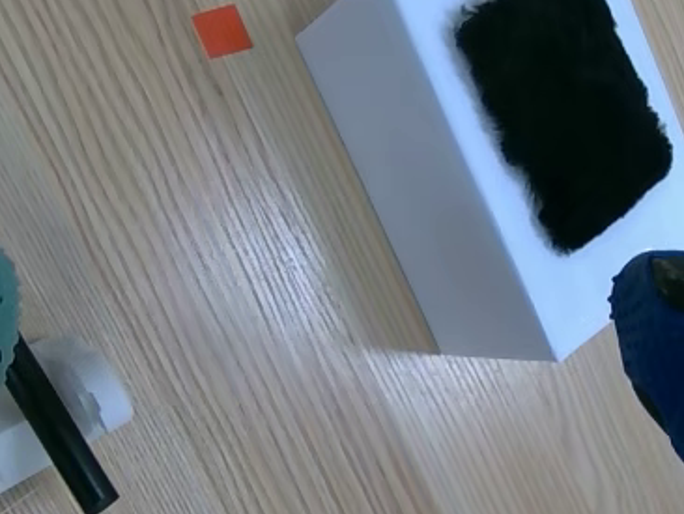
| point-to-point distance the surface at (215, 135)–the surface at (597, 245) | 155 millimeters |
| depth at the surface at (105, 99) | 277 millimeters |
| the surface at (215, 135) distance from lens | 294 millimeters |
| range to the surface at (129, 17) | 283 millimeters |
